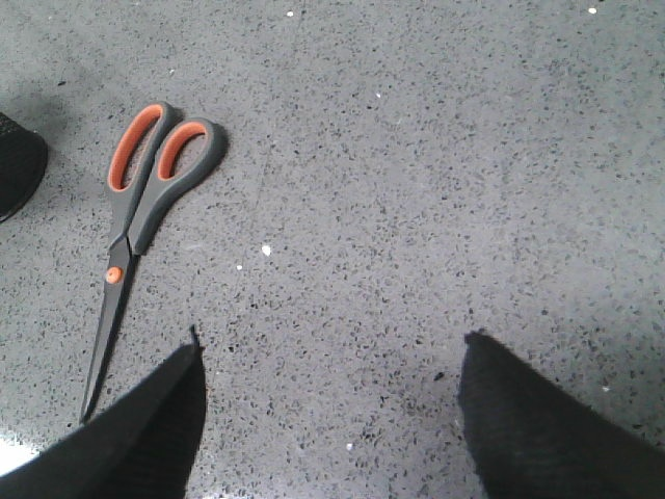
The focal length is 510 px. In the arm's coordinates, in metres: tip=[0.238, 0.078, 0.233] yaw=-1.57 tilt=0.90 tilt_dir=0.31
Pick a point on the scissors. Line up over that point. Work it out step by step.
Scissors: pixel (141, 202)
Going straight down, the gripper lands at: (441, 433)
Gap right in the image ≈ -0.161 m
Gap up in the image ≈ 0.141 m
Image right, in the arm's axes = (cos(yaw), sin(yaw)) = (cos(-1.57), sin(-1.57)) = (0.001, -1.000)
Image up, in the arm's axes = (-sin(yaw), cos(yaw)) = (1.000, 0.001)
Move = gap right · image right + gap up · image up = -0.161 · (0.001, -1.000) + 0.141 · (1.000, 0.001) = (0.141, 0.161) m
Goal = tip + move = (0.238, 0.078) + (0.141, 0.161) = (0.379, 0.239) m
Distance to move = √(0.141² + 0.161²) = 0.214 m
Already lined up (within 0.02 m)? 0.214 ≥ 0.02, so no
